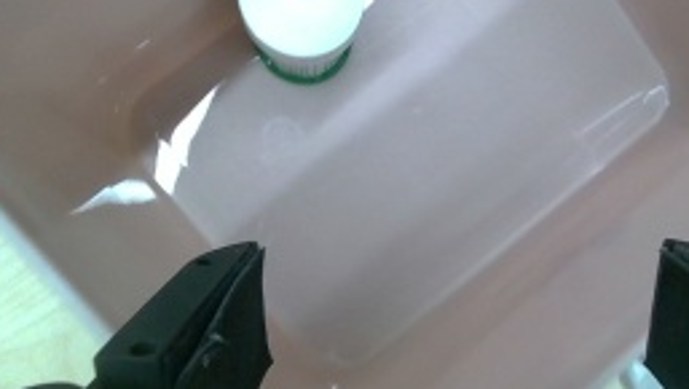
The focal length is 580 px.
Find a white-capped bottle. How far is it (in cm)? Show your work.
Location: (301, 4)
Edge pixels: (239, 6), (363, 6)
Apparent size = 363 - 239 = 124 px
Real size ~ 3.8 cm
Depth = focal length * real size / apparent size = 580 * 3.8 / 124 = 17.8 cm
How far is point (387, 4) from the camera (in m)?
0.240
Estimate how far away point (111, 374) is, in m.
0.066
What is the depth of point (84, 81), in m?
0.199
